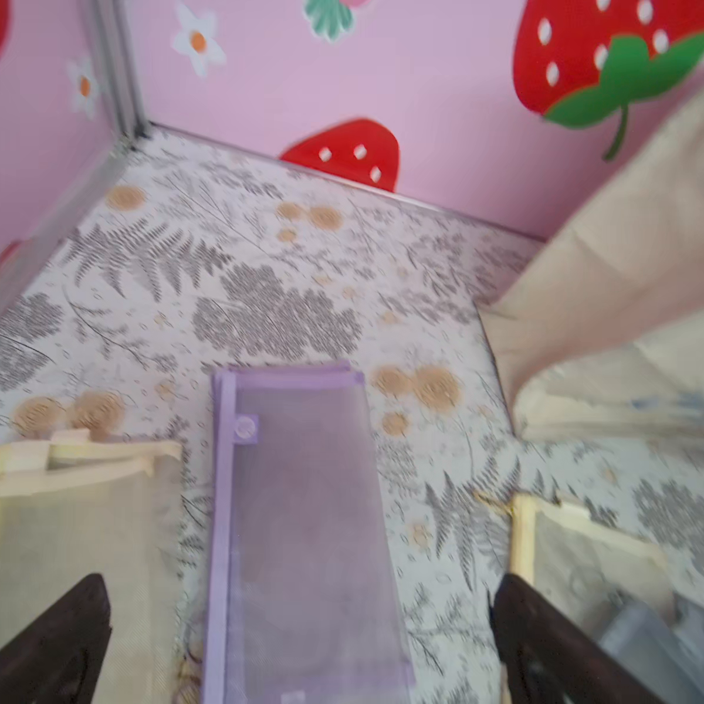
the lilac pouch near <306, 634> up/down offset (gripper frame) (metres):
down by 0.156
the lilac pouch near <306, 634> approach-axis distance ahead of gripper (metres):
0.082
